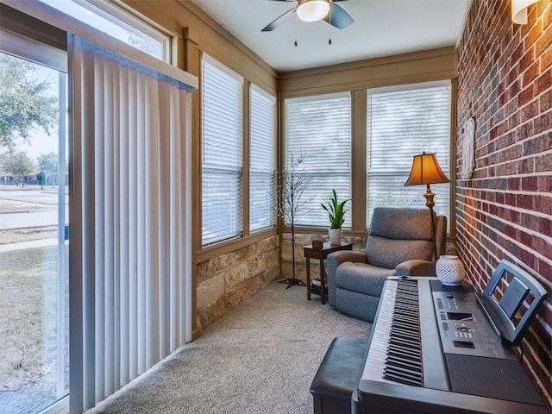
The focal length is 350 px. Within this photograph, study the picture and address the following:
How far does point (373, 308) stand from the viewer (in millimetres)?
3211

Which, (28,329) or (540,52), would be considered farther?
(28,329)

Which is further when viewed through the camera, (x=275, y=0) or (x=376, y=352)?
(x=275, y=0)

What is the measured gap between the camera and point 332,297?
11.8 ft

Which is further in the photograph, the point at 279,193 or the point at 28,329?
the point at 279,193

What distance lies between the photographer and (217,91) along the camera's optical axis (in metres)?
3.38

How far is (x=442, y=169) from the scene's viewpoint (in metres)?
4.01

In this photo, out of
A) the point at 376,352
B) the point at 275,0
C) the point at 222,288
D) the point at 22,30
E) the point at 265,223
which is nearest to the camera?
the point at 376,352

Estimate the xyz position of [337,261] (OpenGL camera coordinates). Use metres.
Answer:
(0.64, -0.57, -3.62)

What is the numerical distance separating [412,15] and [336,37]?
29.7 inches

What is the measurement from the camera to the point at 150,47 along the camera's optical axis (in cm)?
265

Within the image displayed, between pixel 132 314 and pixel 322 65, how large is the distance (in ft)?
12.0

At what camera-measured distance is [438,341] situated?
3.92 feet

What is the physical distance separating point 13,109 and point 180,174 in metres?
1.11

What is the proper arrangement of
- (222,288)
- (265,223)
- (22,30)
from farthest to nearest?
(265,223)
(222,288)
(22,30)

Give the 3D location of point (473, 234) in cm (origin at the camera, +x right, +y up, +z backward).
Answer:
(154, -21, -270)

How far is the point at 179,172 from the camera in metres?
2.62

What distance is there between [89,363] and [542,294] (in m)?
2.21

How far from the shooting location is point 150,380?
2.32 meters

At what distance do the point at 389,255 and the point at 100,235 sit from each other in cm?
281

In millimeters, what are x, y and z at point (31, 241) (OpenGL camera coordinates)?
(-1312, -187, -1855)

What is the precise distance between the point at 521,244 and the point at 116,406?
91.4 inches

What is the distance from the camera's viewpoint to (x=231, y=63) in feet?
11.8
